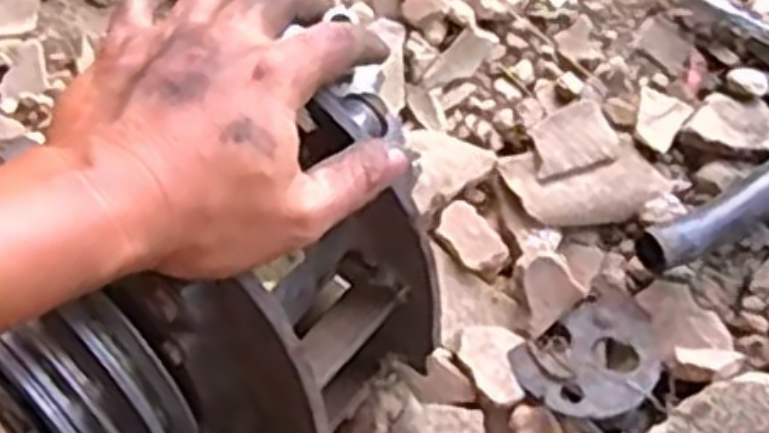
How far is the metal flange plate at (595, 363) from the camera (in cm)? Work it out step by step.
Edges: (528, 394), (647, 316)
Actual size: about 7.4 cm
Apparent size = sqrt((647 - 528)^2 + (394 - 316)^2) = 142 px
Focal length: about 1040 px
Depth = focal length * actual size / apparent size = 1040 * 7.4 / 142 = 54.2 cm
